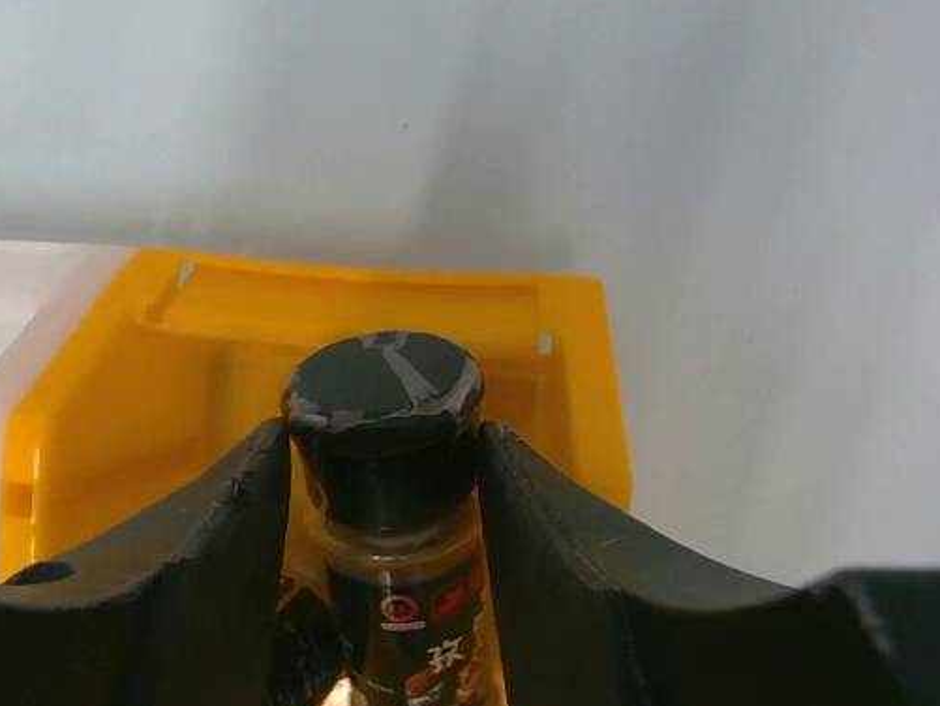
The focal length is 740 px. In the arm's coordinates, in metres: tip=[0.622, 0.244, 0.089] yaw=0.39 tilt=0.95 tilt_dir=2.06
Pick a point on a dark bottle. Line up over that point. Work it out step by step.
Dark bottle: pixel (383, 408)
Going straight down, the gripper lands at: (383, 431)
Gap right in the image ≈ 0.005 m
Gap up in the image ≈ 0.006 m
Image right, in the arm's axes = (cos(yaw), sin(yaw)) = (cos(0.39), sin(0.39)) = (0.925, 0.380)
Image up, in the arm's axes = (-sin(yaw), cos(yaw)) = (-0.380, 0.925)
Move = gap right · image right + gap up · image up = 0.005 · (0.925, 0.380) + 0.006 · (-0.380, 0.925) = (0.002, 0.007) m
Goal = tip + move = (0.622, 0.244) + (0.002, 0.007) = (0.624, 0.251) m
Distance to move = √(0.002² + 0.007²) = 0.007 m
Lined up before moving (within 0.02 m)? 0.007 < 0.02, so yes
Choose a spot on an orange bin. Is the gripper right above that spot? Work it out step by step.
Orange bin: pixel (186, 348)
Going straight down, the gripper lands at: (383, 431)
Gap right in the image ≈ -0.065 m
Gap up in the image ≈ 0.020 m
Image right, in the arm's axes = (cos(yaw), sin(yaw)) = (cos(0.39), sin(0.39)) = (0.925, 0.380)
Image up, in the arm's axes = (-sin(yaw), cos(yaw)) = (-0.380, 0.925)
Move = gap right · image right + gap up · image up = -0.065 · (0.925, 0.380) + 0.020 · (-0.380, 0.925) = (-0.068, -0.006) m
Goal = tip + move = (0.622, 0.244) + (-0.068, -0.006) = (0.554, 0.238) m
Distance to move = √((-0.068)² + (-0.006)²) = 0.068 m
Lined up (within 0.02 m)? 0.068 ≥ 0.02, so no
